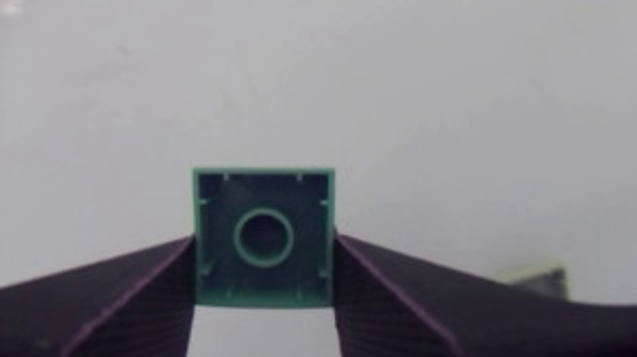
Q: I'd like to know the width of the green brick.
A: 0.031m
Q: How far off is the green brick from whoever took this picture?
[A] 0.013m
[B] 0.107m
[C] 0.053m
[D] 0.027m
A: [B] 0.107m
